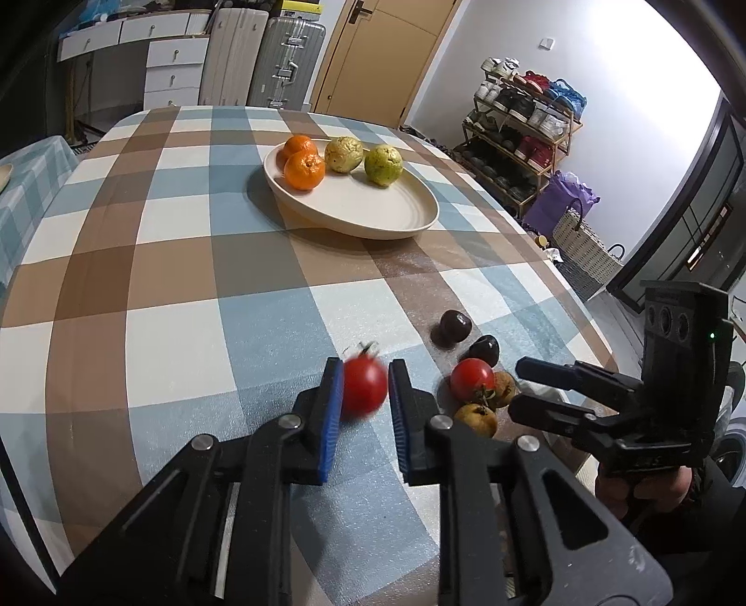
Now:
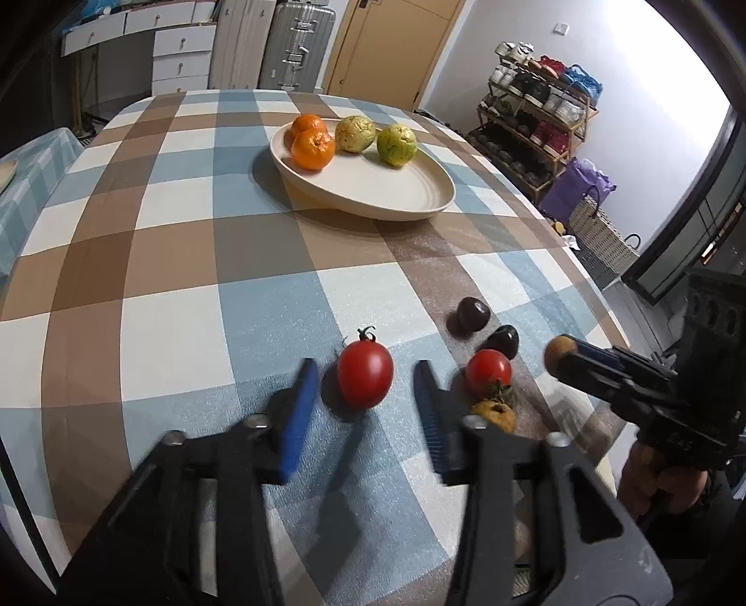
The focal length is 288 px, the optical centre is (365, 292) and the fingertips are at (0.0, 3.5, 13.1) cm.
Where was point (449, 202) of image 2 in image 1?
[433, 220]
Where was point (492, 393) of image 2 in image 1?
[476, 397]
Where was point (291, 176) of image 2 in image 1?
[283, 196]
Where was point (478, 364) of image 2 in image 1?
[462, 372]
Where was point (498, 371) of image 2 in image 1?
[482, 377]
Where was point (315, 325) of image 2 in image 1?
[310, 337]
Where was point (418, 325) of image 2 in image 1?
[404, 336]
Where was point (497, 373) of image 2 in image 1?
[482, 379]
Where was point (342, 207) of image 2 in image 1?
[332, 226]
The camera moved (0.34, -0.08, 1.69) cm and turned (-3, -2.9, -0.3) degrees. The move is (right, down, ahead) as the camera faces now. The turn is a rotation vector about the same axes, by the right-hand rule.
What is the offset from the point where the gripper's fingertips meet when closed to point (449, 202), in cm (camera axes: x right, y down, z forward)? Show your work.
In image 1: (433, 220)
Lens distortion: small
Without the rotation = (433, 220) rotated by (3, 2.9, 0.3) degrees = (450, 203)
Parallax in x = 450 - 449 = 1 px, too small to triangulate
Estimated depth ≈ 28.9 cm
Right of the camera ≈ 9.0 cm
Down from the camera ≈ -9.7 cm
Offset = (right, down, depth) - fingertips = (9.0, -9.7, 28.9) - (0.0, 3.5, 13.1) = (9.0, -13.2, 15.8) cm
Would closing now pinch that exact spot? no
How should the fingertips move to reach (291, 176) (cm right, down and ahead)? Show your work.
In image 1: (283, 196)
Lens distortion: small
Without the rotation = (283, 196) rotated by (3, 2.9, 0.3) degrees = (298, 180)
Parallax in x = 298 - 291 = 7 px, too small to triangulate
Estimated depth ≈ 23.9 cm
Right of the camera ≈ -6.8 cm
Down from the camera ≈ -10.5 cm
Offset = (right, down, depth) - fingertips = (-6.8, -10.5, 23.9) - (0.0, 3.5, 13.1) = (-6.8, -14.0, 10.8) cm
Would closing now pinch that exact spot? no
